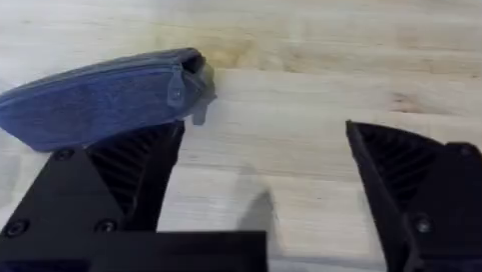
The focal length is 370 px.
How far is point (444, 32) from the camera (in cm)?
49.5
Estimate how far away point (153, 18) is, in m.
0.528
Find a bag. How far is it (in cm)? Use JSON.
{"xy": [98, 101], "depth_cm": 40.0}
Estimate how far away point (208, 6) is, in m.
0.533
